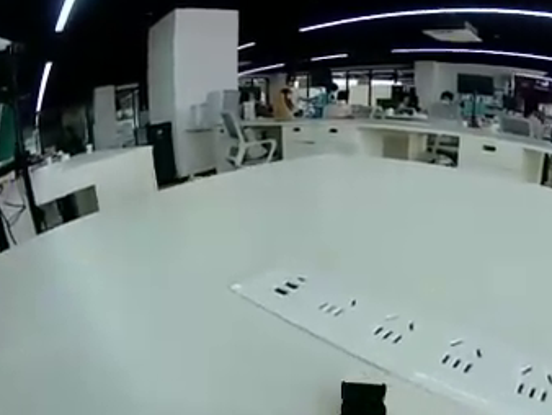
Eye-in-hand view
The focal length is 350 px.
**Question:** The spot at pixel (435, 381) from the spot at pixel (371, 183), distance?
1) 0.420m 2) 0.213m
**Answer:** 1

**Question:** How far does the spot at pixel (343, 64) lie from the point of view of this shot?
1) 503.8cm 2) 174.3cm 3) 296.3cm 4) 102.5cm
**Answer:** 1

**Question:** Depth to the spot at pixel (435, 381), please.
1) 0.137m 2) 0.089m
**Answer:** 1

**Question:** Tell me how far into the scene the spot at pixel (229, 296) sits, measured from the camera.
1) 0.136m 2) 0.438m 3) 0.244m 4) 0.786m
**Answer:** 3

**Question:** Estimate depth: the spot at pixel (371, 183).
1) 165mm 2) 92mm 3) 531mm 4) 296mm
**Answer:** 3

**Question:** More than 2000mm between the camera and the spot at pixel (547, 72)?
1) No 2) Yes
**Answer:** 2

